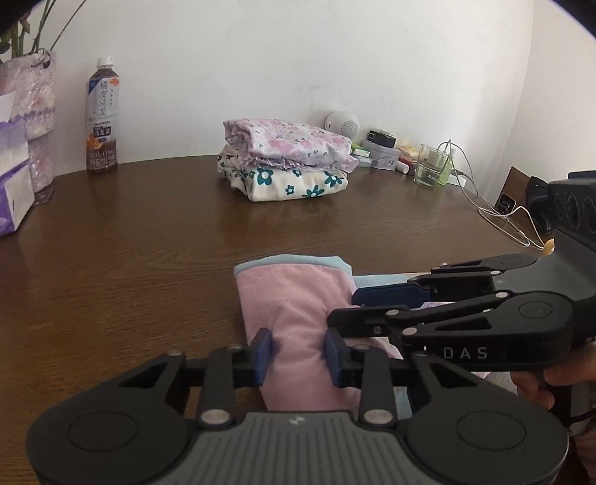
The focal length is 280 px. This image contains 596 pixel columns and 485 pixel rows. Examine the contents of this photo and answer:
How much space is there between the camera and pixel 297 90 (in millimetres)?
535

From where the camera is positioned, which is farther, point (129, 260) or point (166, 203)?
point (166, 203)

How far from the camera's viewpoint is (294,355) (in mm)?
150

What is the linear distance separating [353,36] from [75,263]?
0.727 meters

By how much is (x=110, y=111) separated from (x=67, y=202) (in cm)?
17.2

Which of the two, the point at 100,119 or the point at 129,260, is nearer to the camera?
the point at 129,260

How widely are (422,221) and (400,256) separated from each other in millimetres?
166

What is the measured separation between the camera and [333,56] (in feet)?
1.682

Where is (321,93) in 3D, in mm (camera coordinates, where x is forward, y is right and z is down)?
(566, 57, -422)

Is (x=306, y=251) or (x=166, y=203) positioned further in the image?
(x=166, y=203)

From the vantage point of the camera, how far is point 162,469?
1.49 inches

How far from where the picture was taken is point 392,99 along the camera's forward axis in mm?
666

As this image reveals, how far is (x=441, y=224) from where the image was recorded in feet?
1.512

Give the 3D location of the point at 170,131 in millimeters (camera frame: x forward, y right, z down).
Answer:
(457, -251, -274)

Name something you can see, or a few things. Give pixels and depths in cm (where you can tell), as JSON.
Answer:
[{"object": "drinking glass", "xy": [432, 164]}, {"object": "brown table", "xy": [148, 243], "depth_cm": 25.0}, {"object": "tea bottle", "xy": [102, 119], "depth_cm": 32.0}]

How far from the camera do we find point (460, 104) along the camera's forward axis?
2.630 feet

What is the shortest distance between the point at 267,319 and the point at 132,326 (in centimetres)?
10.0

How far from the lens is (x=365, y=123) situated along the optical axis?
68.2cm
